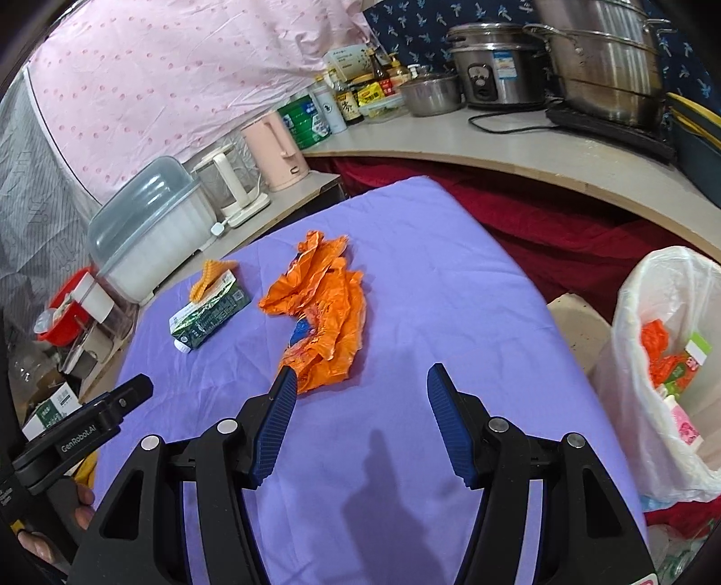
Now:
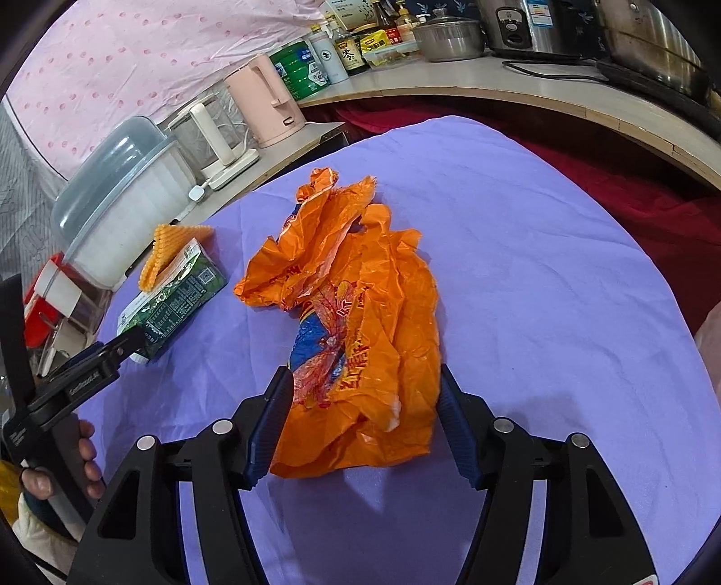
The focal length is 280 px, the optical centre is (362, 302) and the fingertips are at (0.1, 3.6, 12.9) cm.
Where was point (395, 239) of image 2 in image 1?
[350, 276]
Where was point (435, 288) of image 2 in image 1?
[365, 302]
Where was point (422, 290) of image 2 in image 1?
[359, 303]
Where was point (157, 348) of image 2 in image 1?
[200, 341]
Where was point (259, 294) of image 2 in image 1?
[274, 306]
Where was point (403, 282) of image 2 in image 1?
[352, 300]
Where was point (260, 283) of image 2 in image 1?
[275, 300]
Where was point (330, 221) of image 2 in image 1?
[316, 265]
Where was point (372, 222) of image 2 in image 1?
[336, 268]
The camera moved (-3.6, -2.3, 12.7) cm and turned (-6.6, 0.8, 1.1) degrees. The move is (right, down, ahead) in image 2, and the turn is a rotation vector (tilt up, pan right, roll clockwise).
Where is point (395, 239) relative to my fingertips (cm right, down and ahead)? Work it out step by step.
In image 1: (350, 276)
Lens distortion: small
Corrected for the turn = (350, 276) rotated by (6.6, -0.8, -1.1) degrees = (345, 243)
Parallax in x = 345 - 395 = -50 px
Pixels from centre = 345 - 362 = -17 px
Depth = (focal length * move right - pixels from centre * move ahead) / parallax = (280 * (-3.6) - (-17) * 12.7) / (-50) = (-1008 - (-215.9)) / (-50) = -792.1 / (-50) = 15.8 cm
Right of the camera = (x - centre x) * depth / focal length = (395 - 362) * 15.8 / 280 = 1.9 cm
Down from the camera = (y - centre y) * depth / focal length = (239 - 302) * 15.8 / 280 = -3.6 cm
Offset = (right, down, depth) - fingertips = (1.9, -3.6, 15.8) - (0.1, 3.6, 12.9) = (1.8, -7.2, 2.9) cm
Is that point where the fingertips would close? no
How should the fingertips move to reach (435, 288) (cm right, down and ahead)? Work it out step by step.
In image 1: (365, 302)
Lens distortion: small
Corrected for the turn = (365, 302) rotated by (6.6, -0.8, -1.1) degrees = (361, 270)
Parallax in x = 361 - 435 = -74 px
Pixels from centre = 361 - 362 = -1 px
Depth = (focal length * move right - pixels from centre * move ahead) / parallax = (280 * (-3.6) - (-1) * 12.7) / (-74) = (-1008 - (-12.7)) / (-74) = -995.3 / (-74) = 13.4 cm
Right of the camera = (x - centre x) * depth / focal length = (435 - 362) * 13.4 / 280 = 3.5 cm
Down from the camera = (y - centre y) * depth / focal length = (288 - 302) * 13.4 / 280 = -0.7 cm
Offset = (right, down, depth) - fingertips = (3.5, -0.7, 13.4) - (0.1, 3.6, 12.9) = (3.4, -4.3, 0.5) cm
Is that point where the fingertips would close? no
